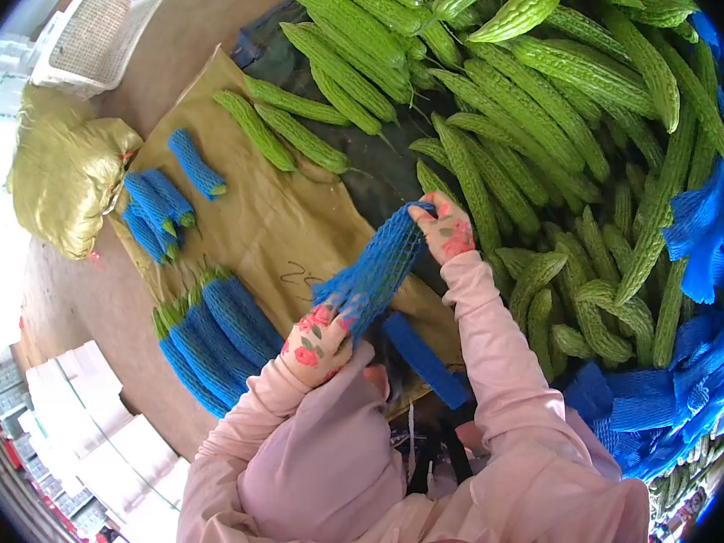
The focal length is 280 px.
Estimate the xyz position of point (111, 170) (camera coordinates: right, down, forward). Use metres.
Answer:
(-0.721, -0.285, 0.511)

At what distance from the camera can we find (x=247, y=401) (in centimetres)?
30.5

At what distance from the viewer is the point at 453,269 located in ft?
1.11

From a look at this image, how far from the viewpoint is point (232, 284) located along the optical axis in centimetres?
57.7

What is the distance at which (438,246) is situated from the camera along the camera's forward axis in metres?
0.36

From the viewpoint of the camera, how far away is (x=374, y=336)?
20.30 inches

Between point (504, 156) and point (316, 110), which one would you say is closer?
point (504, 156)

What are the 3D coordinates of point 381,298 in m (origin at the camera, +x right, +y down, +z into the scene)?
(0.025, 0.036, 0.360)

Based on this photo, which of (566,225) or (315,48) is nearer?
(315,48)

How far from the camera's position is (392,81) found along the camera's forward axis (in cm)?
40.7

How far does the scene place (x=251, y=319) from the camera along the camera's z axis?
1.893ft

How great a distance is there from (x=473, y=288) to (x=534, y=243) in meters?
0.32

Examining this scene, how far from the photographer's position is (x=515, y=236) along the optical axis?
1.673 feet

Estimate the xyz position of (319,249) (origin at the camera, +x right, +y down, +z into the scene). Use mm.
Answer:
(-84, -45, 551)

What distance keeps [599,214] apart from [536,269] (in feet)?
0.86

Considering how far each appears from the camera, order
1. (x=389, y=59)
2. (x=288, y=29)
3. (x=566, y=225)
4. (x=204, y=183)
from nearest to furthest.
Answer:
(x=389, y=59) < (x=288, y=29) < (x=566, y=225) < (x=204, y=183)

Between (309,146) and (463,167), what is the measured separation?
0.30 meters

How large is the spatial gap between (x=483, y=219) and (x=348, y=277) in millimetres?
287

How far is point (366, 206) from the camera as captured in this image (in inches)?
21.47

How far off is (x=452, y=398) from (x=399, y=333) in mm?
179

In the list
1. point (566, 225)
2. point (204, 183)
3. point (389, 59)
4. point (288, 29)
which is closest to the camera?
point (389, 59)

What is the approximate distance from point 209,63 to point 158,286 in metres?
0.62
